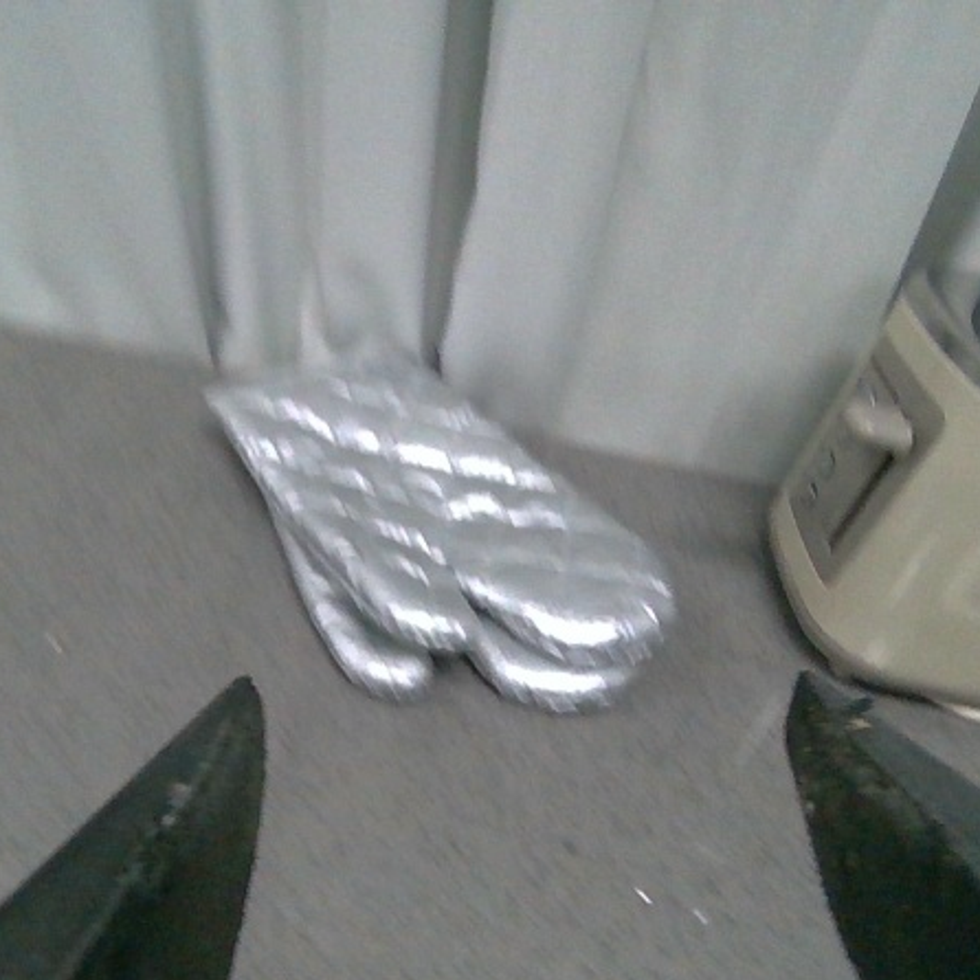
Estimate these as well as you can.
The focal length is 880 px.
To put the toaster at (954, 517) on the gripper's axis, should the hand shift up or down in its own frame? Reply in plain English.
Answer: Move the gripper down.
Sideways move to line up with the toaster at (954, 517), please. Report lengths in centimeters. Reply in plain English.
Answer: Around 23.7cm right.
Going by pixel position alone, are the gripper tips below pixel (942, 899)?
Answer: No.
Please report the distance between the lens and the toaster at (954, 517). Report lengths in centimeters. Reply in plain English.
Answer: The depth is 41.3cm.
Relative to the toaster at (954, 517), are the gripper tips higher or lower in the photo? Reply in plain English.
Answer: In the photo, the gripper tips appear lower than the toaster at (954, 517).
